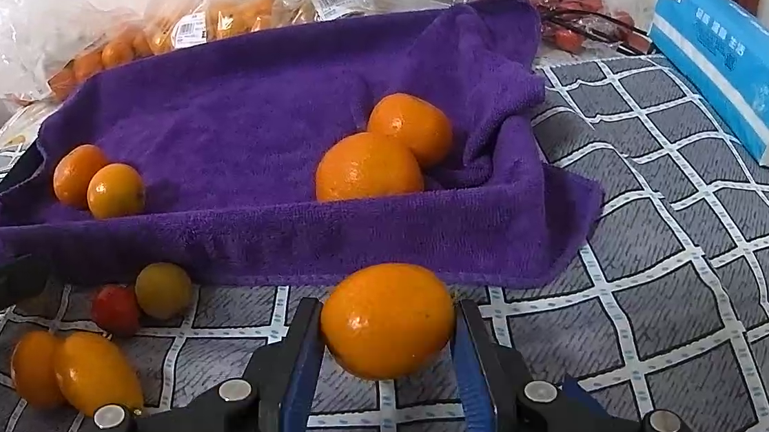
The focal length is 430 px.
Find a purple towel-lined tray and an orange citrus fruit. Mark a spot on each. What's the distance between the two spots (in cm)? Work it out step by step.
Purple towel-lined tray: at (224, 128), depth ≈ 26.3 cm
Orange citrus fruit: at (408, 118), depth ≈ 18.7 cm
Offset in the image plane ≈ 11.7 cm
Depth offset = 26.3 - 18.7 = 7.6 cm
Straight-line distance = √(offset in the image plane² + depth offset²) = √(11.7² + 7.6²) = 14.0 cm
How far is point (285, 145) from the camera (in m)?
0.238
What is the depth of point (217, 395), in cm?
7.4
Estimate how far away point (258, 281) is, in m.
0.170
